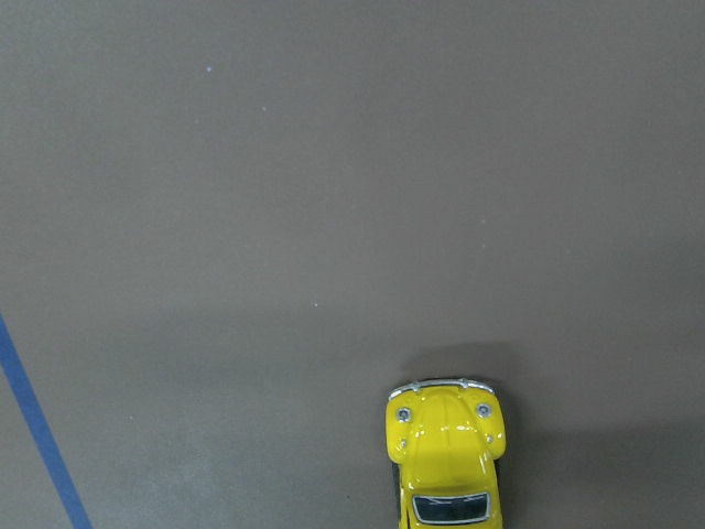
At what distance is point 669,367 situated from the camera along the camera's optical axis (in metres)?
0.212

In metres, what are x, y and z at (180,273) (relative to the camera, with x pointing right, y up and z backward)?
(-0.070, -0.003, -0.207)

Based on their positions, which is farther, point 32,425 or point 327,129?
point 32,425

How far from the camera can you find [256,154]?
0.620 feet

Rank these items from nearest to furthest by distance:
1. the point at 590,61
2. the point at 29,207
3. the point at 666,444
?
the point at 590,61, the point at 29,207, the point at 666,444

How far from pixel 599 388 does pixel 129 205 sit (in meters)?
0.206

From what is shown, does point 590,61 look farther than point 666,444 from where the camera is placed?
No

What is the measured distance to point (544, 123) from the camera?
0.181 metres

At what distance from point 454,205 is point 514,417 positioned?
0.100 m

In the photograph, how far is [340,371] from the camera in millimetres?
220

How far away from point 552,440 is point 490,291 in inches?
3.09

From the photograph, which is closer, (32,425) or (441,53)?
(441,53)

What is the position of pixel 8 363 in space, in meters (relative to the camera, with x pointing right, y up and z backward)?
(-0.152, -0.043, -0.225)

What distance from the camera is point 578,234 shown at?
19.4 centimetres

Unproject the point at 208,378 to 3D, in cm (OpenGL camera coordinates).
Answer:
(-6.3, -4.9, -22.4)

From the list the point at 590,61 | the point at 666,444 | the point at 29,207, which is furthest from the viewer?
the point at 666,444

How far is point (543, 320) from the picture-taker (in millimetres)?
207

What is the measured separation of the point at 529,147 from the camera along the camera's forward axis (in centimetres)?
18.4

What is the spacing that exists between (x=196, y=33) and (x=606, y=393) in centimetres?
21.4

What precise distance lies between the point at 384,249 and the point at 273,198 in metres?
0.047

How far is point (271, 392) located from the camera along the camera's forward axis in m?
0.225

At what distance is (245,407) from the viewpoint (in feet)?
0.748

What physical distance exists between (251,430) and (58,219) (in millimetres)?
120
